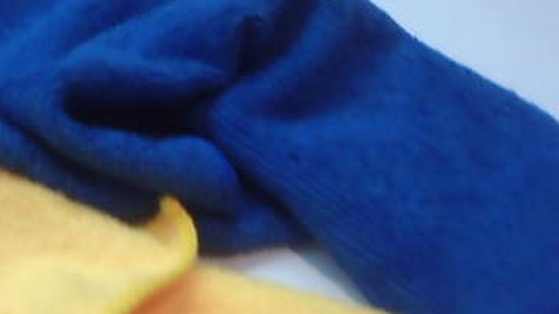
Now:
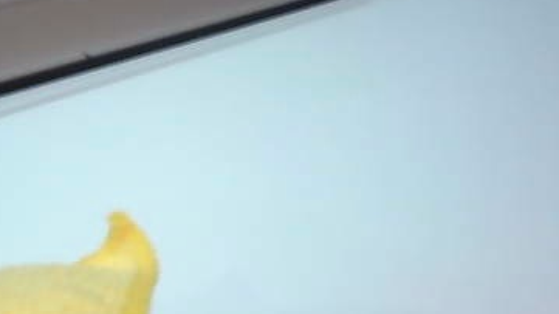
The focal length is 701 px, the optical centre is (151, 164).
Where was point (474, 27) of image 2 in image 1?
out of view
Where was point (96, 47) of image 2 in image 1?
out of view
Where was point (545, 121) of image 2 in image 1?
out of view
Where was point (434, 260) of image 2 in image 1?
out of view
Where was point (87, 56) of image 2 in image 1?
out of view
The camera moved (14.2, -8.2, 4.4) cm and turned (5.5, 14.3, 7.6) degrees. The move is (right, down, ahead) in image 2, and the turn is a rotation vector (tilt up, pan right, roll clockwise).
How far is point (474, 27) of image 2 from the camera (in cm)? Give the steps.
In image 1: out of view, so can't triangulate
Depth by eye ~ 55.9 cm
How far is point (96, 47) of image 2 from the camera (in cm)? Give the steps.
In image 1: out of view, so can't triangulate
Depth by eye ~ 44.0 cm
